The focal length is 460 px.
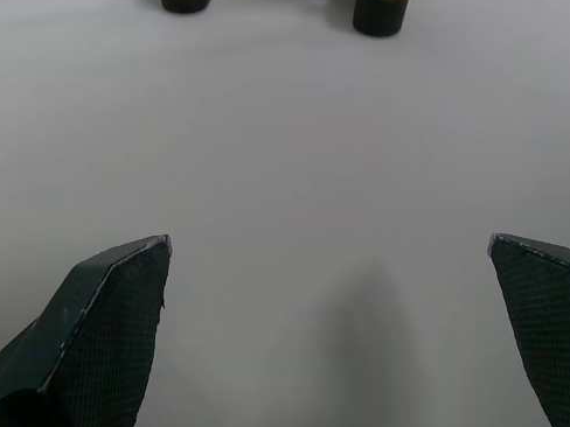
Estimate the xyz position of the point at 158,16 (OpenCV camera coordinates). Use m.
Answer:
(-0.061, -0.094, 0.219)

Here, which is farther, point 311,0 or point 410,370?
point 311,0

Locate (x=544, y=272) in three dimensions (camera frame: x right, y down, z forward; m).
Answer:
(0.046, 0.010, 0.080)

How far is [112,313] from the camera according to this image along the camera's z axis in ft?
0.23

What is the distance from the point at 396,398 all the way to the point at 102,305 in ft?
0.26

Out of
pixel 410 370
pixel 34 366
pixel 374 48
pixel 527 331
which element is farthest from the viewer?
pixel 374 48

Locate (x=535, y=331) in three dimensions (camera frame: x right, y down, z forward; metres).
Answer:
(0.046, 0.022, 0.084)

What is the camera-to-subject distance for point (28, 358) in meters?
0.06

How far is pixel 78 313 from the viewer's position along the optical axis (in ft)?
0.21

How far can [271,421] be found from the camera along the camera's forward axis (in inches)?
4.32

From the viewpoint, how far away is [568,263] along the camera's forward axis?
0.246ft

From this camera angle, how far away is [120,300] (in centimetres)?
7.5

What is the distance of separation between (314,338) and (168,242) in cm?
4.8

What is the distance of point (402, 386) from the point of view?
0.12m

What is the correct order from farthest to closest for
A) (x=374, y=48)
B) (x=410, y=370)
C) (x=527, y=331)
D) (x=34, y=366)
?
(x=374, y=48) → (x=410, y=370) → (x=527, y=331) → (x=34, y=366)

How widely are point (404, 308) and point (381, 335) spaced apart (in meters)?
0.01

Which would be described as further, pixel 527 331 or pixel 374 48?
pixel 374 48

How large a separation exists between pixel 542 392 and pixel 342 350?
0.05 metres

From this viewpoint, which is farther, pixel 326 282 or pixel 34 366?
pixel 326 282

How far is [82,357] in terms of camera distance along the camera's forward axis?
63 millimetres

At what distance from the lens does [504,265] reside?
0.316 ft
